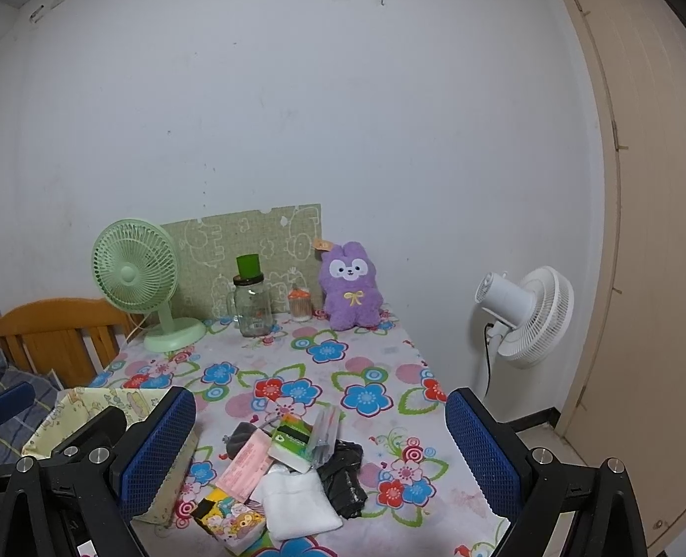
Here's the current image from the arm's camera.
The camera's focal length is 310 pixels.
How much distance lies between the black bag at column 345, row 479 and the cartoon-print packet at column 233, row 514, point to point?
125mm.
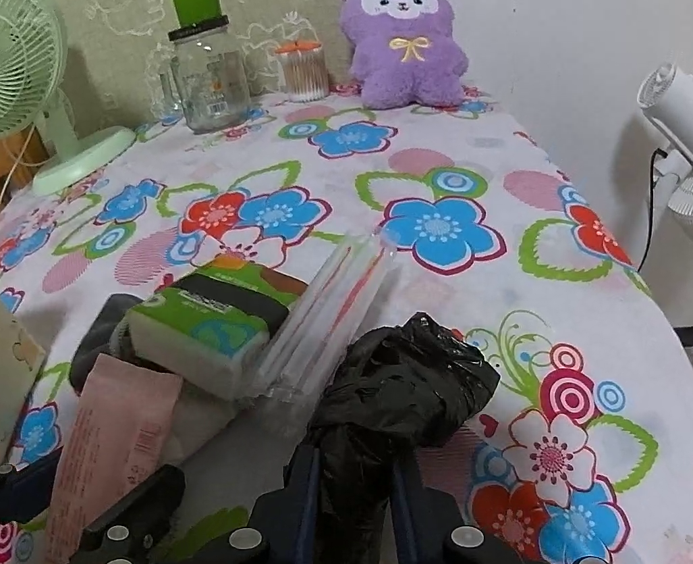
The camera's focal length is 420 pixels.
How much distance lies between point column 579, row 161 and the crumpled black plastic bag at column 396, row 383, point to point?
687mm.
